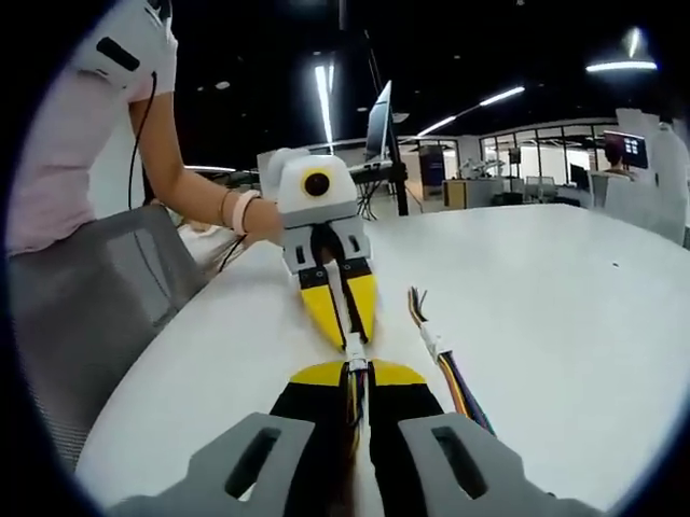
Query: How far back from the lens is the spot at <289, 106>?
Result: Approximately 11.3ft.
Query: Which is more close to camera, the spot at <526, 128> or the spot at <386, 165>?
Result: It's the spot at <386, 165>.
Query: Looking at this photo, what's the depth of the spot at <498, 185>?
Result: It's 13.5ft away.
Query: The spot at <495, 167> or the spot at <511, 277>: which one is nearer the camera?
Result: The spot at <511, 277> is the nearer one.
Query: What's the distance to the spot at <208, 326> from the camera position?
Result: Around 0.7ft.
